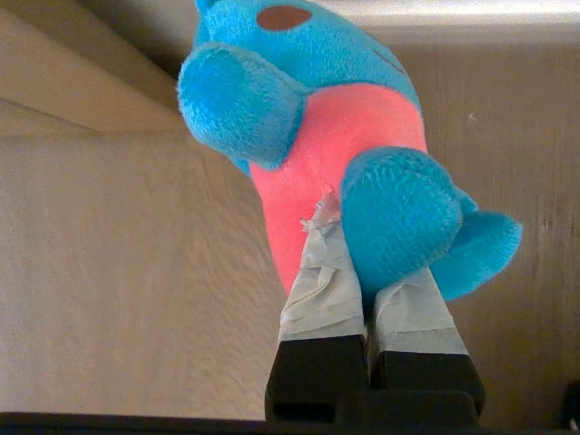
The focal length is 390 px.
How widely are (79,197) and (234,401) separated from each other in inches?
15.37

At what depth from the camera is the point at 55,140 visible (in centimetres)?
62.1

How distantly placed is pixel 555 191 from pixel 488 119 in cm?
14.0

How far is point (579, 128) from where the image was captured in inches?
20.74

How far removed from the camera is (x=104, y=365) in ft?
2.038

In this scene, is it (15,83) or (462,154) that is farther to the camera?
(462,154)

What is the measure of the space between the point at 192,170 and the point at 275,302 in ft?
0.763

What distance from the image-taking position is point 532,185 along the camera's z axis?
536 mm

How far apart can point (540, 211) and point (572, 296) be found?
13.1 centimetres

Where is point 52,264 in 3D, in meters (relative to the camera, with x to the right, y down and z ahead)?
(-0.365, 0.072, 0.629)

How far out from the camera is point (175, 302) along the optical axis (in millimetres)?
604

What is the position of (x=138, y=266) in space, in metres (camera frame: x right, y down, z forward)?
(-0.229, 0.074, 0.611)

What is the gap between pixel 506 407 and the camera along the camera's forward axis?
54.1cm

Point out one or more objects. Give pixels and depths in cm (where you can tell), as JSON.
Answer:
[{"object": "floor", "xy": [84, 272], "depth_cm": 62.3}, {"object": "bear", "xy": [331, 139]}]

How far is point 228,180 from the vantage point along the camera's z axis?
0.592 metres

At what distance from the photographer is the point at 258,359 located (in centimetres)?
59.0

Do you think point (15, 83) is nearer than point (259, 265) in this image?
Yes
